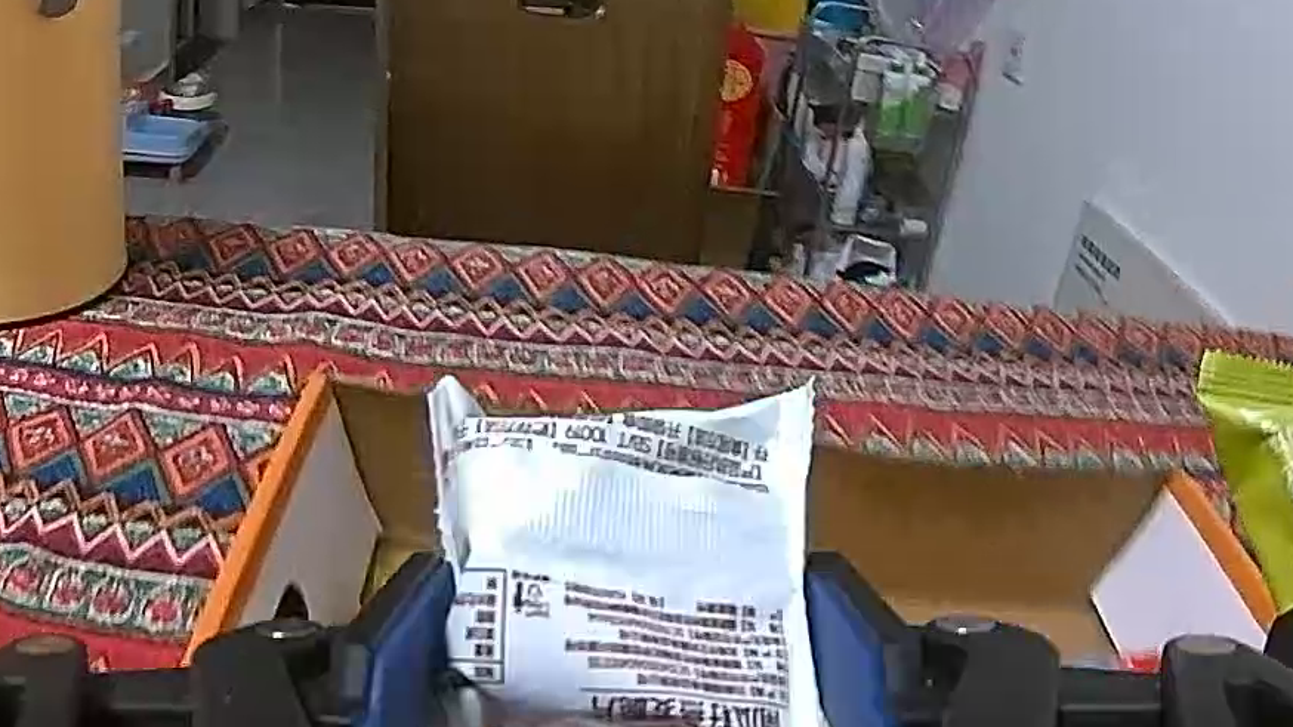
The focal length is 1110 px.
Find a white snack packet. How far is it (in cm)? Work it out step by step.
Pixel: (626, 557)
Opposite edges: (458, 593), (801, 577)
Size in the image = sqrt((801 - 458)^2 + (593 - 577)^2) = 343 px
Physical size ≈ 4.5 cm
Distance from the camera = focal length * physical size / size in the image = 1110 * 4.5 / 343 = 14.6 cm
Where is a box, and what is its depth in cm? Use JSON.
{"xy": [1036, 550], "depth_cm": 40.6}
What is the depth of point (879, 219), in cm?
220.9
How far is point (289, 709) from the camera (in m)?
0.086
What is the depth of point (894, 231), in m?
2.212
